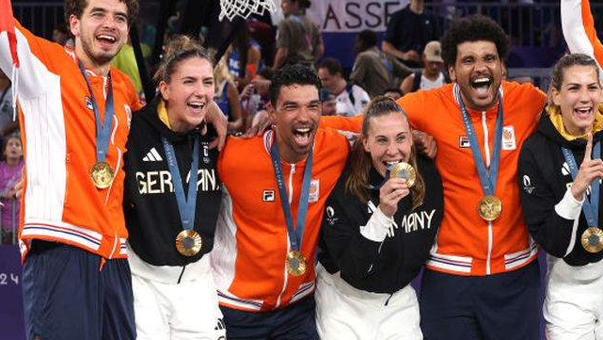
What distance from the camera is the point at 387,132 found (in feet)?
21.4

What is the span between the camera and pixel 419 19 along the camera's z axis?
45.9 feet

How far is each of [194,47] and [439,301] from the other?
1607 mm

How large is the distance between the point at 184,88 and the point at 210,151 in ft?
1.21

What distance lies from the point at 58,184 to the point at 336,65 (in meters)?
7.03

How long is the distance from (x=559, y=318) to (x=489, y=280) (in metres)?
0.39

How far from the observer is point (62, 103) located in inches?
239

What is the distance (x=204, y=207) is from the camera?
256 inches

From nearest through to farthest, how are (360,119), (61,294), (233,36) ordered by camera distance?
(61,294)
(360,119)
(233,36)

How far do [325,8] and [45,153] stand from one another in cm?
965

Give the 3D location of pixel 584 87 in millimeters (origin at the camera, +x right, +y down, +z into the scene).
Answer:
(1276, -374, 6595)

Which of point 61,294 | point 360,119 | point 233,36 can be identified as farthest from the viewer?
point 233,36

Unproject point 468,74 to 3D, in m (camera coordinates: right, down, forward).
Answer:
(0.78, -0.44, 6.82)

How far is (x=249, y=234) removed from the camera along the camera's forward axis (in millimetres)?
6674

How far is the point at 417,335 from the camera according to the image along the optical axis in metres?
6.71

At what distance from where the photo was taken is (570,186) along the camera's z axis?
21.3ft

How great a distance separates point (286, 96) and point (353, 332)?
3.64 feet

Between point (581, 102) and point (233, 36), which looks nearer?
point (581, 102)

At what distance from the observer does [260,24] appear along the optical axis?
14900 millimetres

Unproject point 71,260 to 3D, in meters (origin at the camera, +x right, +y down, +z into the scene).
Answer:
(-0.92, 0.36, 5.97)

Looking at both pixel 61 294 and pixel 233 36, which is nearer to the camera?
pixel 61 294

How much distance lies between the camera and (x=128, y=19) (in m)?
6.32

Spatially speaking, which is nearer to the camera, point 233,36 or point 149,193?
point 149,193
